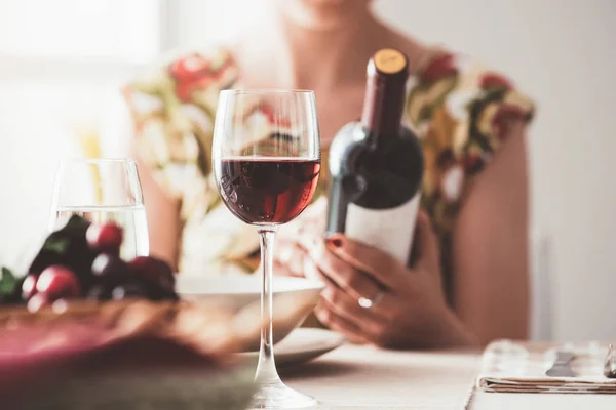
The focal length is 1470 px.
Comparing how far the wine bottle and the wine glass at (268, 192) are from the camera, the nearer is the wine glass.
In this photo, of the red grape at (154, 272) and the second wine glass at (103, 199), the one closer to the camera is the red grape.
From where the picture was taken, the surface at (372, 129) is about 1257 mm away.
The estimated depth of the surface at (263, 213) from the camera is 1019 mm.
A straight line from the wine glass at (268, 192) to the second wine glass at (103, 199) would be 118 mm long.
